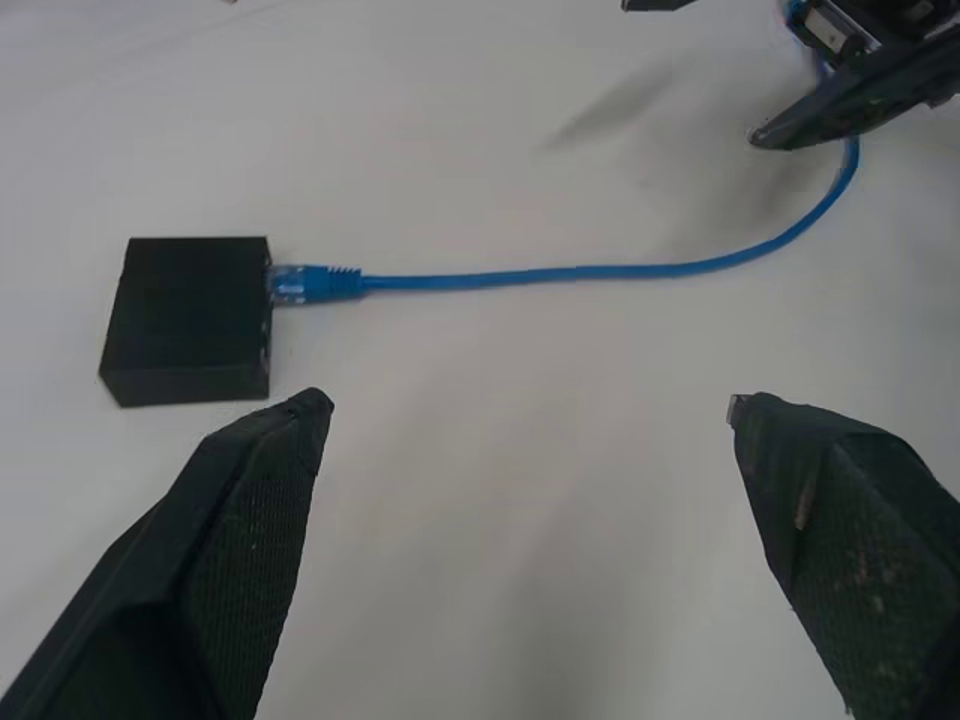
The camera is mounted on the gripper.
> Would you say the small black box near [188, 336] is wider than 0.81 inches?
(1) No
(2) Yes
2
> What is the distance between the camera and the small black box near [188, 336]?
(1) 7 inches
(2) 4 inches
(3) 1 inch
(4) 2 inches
1
